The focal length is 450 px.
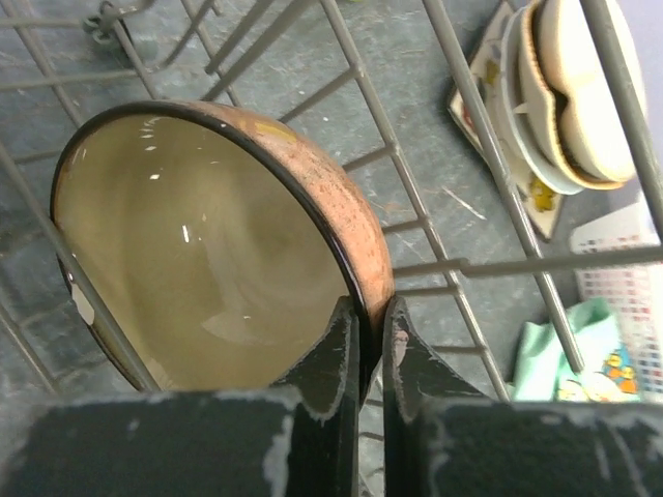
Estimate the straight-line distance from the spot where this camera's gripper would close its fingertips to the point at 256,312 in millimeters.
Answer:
71

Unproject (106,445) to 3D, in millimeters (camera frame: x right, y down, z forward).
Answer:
(-16, 14, 33)

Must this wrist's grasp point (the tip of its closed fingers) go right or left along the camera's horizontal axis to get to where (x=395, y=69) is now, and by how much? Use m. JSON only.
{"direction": "right", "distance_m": 0.044}

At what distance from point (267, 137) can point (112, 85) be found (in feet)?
0.577

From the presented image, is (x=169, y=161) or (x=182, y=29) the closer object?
(x=169, y=161)

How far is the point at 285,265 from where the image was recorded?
0.622 ft

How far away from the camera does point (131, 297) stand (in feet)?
0.656

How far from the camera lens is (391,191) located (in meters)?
0.379

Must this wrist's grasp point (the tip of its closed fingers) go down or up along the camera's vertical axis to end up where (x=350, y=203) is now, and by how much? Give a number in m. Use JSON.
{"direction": "up", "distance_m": 0.032}

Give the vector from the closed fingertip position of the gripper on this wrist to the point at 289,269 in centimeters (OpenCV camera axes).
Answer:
(-3.1, -1.0, 4.1)

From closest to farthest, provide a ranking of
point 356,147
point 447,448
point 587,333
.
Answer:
point 447,448 < point 356,147 < point 587,333

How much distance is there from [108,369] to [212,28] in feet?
0.714

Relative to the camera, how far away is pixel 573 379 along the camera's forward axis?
45.5 centimetres

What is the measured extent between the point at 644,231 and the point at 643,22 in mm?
363

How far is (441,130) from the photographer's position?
42.7 cm

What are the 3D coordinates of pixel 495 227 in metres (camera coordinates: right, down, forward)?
(0.176, -0.023, 0.464)

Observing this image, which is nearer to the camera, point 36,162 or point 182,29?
point 36,162

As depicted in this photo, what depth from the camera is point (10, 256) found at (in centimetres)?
22.7

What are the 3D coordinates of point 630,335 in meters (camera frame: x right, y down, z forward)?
(0.349, 0.103, 0.486)

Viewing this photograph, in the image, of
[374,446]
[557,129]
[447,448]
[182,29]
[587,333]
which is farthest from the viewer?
[587,333]

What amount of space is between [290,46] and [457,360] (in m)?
0.301

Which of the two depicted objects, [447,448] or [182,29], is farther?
[182,29]

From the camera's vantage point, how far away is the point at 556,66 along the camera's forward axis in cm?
37.1

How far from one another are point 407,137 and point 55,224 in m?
0.292

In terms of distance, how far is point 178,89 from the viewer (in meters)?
0.283

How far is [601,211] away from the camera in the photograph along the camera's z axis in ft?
2.021

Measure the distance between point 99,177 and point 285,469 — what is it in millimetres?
170
